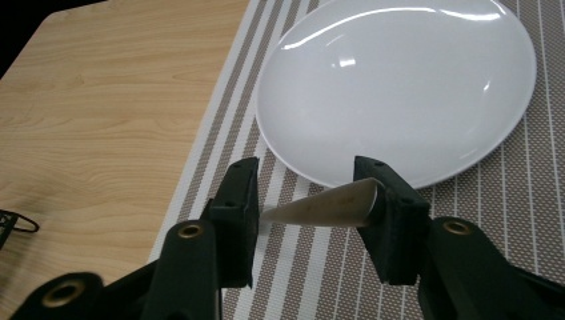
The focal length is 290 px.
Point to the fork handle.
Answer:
(325, 206)

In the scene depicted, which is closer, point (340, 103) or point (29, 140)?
point (340, 103)

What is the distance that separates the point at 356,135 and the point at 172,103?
0.21m

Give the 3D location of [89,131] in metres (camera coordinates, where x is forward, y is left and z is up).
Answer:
(0.357, 0.238, 0.035)

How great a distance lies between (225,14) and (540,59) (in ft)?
1.04

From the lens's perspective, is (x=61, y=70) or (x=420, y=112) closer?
(x=420, y=112)

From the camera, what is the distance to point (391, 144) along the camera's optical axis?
212 millimetres

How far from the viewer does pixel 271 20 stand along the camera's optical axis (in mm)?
324

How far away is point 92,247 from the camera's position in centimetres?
27.5

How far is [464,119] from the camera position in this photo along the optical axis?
201 mm

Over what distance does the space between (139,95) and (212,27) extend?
0.12 m

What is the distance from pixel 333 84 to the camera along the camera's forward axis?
25.3cm

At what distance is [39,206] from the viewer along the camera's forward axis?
33.0 cm

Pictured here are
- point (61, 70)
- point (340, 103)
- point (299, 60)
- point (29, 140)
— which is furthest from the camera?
point (61, 70)

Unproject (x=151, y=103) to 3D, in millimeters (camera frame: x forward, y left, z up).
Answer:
(337, 153, 66)

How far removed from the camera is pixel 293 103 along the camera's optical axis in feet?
0.83

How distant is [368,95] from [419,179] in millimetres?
87

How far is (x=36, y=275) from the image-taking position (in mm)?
285
